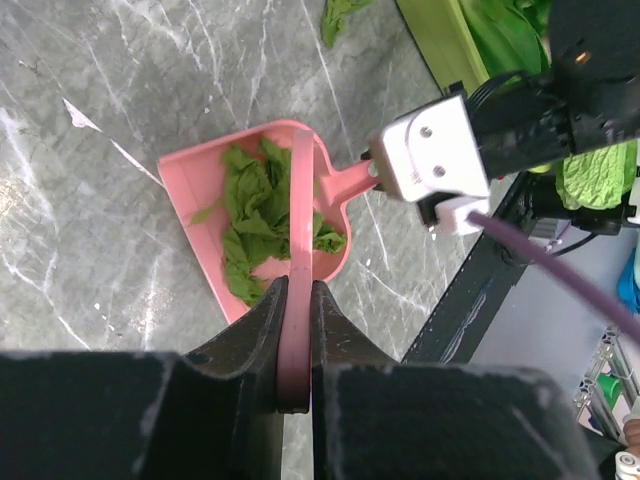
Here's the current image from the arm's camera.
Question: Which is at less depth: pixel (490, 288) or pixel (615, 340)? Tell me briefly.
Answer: Checking pixel (490, 288) against pixel (615, 340), the one with less depth is pixel (490, 288).

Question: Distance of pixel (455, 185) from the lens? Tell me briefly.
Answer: Relative to the camera, pixel (455, 185) sits at a depth of 195 millimeters.

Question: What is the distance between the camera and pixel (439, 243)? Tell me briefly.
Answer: The distance between the lens and pixel (439, 243) is 495 millimeters.

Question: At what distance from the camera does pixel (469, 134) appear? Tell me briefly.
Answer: In camera coordinates, pixel (469, 134) has a depth of 192 millimeters.

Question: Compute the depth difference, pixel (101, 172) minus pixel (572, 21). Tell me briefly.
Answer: Behind pixel (572, 21), at a greater camera distance, sits pixel (101, 172), by 119 millimeters.

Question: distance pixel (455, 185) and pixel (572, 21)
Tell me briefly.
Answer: Pixel (455, 185) and pixel (572, 21) sit about 81 millimeters from each other.

